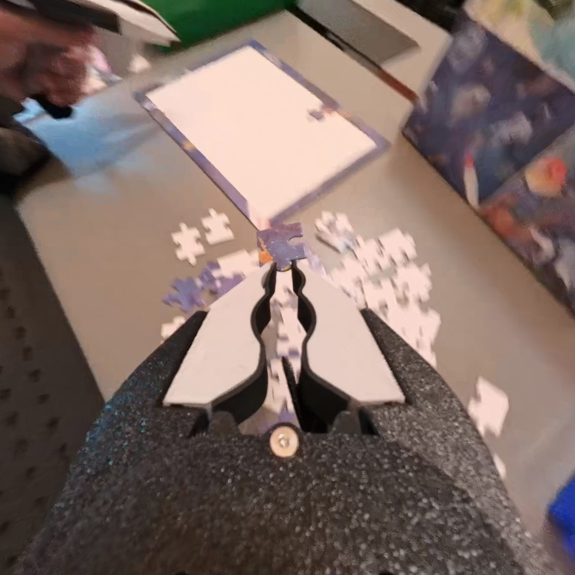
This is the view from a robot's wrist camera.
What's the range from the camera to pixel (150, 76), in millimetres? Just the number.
357
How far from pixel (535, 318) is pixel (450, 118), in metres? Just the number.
0.231
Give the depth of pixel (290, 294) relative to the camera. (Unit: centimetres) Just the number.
24.2
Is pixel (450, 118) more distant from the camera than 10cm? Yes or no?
yes
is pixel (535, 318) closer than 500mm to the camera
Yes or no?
yes
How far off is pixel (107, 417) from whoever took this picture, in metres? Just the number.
0.060
